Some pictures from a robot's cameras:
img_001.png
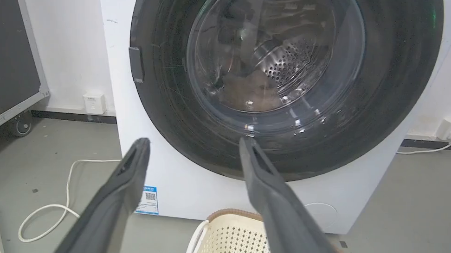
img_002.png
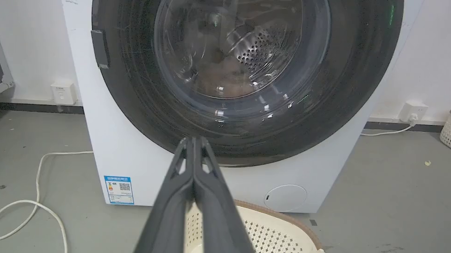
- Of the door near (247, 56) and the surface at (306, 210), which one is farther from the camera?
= surface at (306, 210)
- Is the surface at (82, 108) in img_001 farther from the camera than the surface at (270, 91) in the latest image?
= yes
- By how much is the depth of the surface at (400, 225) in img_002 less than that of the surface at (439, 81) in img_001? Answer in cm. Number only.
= 28.3
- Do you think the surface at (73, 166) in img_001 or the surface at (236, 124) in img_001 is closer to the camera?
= surface at (236, 124) in img_001
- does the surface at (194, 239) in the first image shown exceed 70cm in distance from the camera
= no
